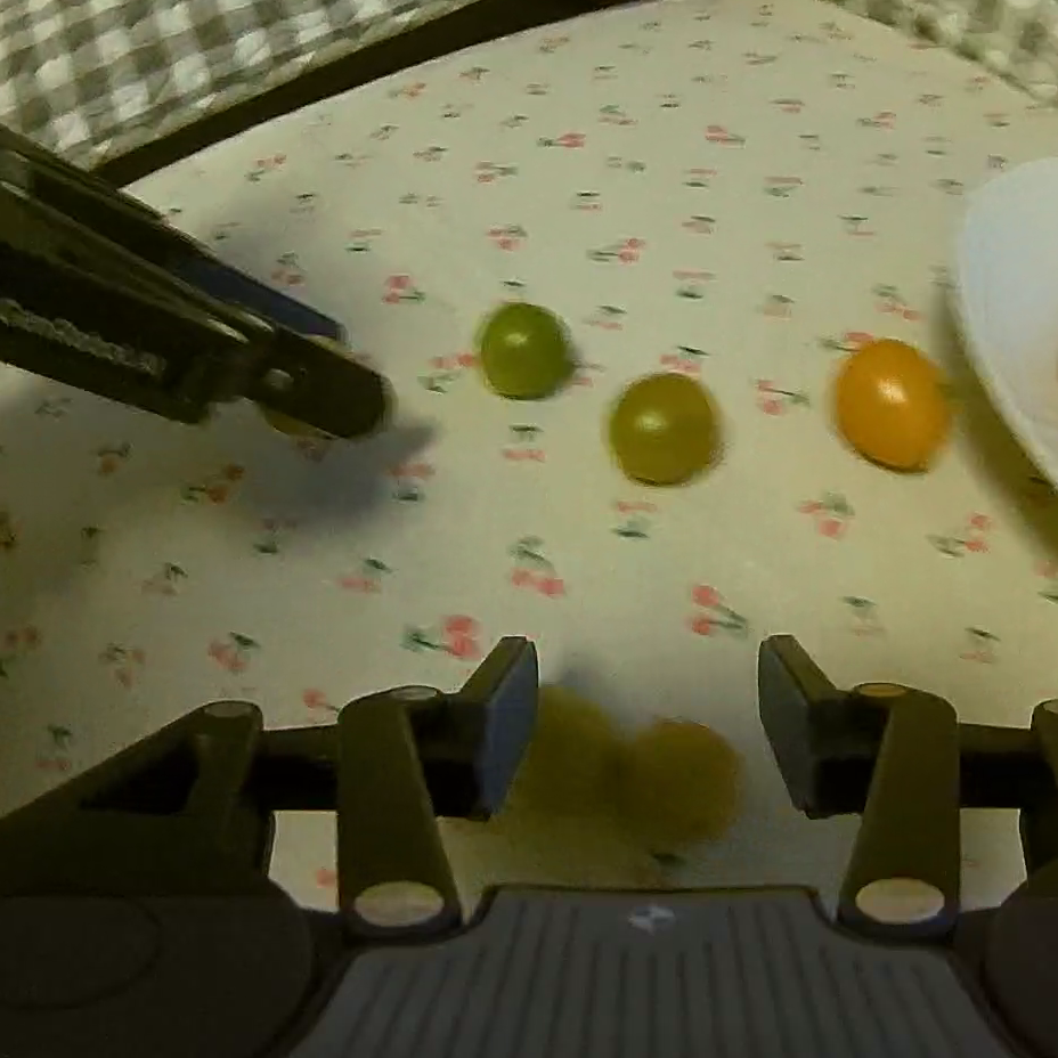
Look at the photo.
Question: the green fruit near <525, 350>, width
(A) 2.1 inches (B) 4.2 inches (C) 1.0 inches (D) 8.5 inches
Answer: C

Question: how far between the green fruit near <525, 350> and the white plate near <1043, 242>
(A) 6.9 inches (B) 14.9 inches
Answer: A

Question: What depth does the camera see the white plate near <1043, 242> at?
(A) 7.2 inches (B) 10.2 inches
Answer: B

